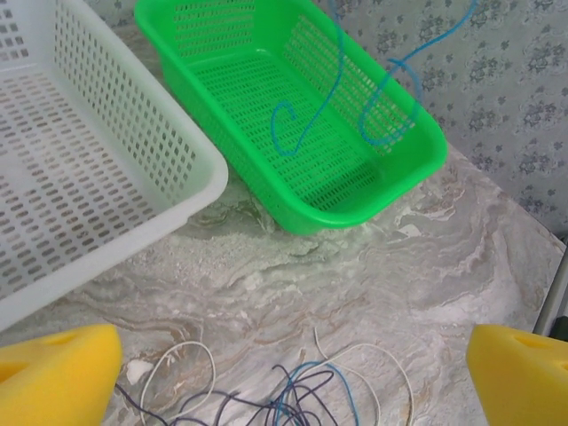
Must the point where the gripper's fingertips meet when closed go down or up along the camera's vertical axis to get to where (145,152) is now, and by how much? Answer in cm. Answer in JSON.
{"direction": "up", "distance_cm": 9.9}

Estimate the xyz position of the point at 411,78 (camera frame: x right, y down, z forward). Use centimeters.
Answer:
(23.8, -26.2, 67.1)

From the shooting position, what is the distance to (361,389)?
34.5 cm

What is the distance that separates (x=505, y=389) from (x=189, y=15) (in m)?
0.514

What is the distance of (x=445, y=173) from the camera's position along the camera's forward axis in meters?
0.563

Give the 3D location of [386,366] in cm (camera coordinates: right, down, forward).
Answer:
(10.4, 16.1, 36.5)

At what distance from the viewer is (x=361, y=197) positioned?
47.2cm

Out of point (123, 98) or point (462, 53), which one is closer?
point (123, 98)

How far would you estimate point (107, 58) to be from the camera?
1.143 feet

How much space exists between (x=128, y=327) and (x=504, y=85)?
2.131 feet

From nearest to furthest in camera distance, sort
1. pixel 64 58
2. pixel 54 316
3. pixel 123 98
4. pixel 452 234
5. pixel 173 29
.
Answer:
1. pixel 54 316
2. pixel 123 98
3. pixel 64 58
4. pixel 173 29
5. pixel 452 234

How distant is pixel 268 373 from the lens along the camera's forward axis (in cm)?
32.6

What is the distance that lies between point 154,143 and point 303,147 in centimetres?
20.9

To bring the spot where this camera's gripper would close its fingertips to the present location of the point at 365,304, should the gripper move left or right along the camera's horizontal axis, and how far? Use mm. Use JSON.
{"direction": "right", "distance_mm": 86}

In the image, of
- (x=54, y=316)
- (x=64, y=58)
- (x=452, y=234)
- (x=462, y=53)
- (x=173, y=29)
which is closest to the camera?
(x=54, y=316)

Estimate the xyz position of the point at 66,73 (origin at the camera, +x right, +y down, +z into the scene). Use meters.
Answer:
(-0.261, -0.165, 0.405)

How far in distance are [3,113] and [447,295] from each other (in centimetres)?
55.6

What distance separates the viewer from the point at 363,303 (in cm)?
39.6

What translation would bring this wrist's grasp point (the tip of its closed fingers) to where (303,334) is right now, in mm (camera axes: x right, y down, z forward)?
(15, 89, 264)

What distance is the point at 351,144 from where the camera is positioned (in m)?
0.521

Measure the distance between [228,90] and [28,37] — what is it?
237 mm

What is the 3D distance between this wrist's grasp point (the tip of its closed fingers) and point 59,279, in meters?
0.192

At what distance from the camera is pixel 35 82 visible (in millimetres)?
405

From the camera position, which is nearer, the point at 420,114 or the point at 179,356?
the point at 179,356

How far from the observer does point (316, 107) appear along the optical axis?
538mm

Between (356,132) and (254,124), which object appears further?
(356,132)

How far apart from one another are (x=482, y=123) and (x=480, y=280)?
31.1 centimetres
